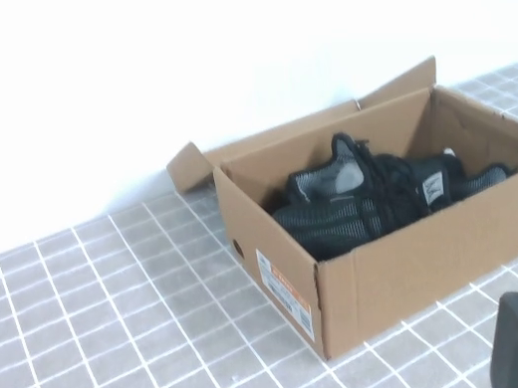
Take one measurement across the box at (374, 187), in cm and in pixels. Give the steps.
Physical size ≈ 35.2 cm
Opposite edges: (242, 262), (504, 115)
Size in pixels = √((504 − 242)² + (262 − 115)²) = 300 px
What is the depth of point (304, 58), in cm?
87.7
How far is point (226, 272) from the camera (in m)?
0.71
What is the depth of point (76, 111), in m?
0.74
